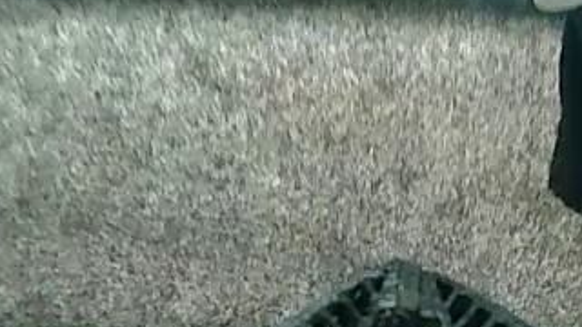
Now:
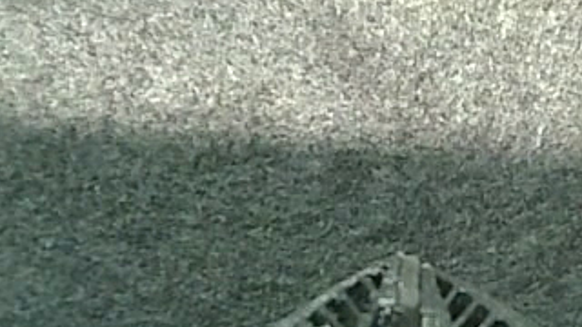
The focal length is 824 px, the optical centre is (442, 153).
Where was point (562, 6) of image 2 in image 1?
[525, 230]
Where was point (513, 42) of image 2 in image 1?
[485, 261]
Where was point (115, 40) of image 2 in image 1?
[151, 260]
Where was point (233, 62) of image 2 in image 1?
[249, 279]
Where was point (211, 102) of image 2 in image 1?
[229, 313]
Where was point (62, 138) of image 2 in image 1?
out of view
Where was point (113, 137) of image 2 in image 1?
out of view
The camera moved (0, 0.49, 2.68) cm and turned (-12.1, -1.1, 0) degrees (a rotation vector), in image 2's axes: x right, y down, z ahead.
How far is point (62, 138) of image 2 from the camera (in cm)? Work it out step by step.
In image 1: out of view, so can't triangulate
Estimated depth: about 14.6 cm
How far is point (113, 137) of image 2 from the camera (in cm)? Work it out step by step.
In image 1: out of view, so can't triangulate
Estimated depth: about 14.6 cm
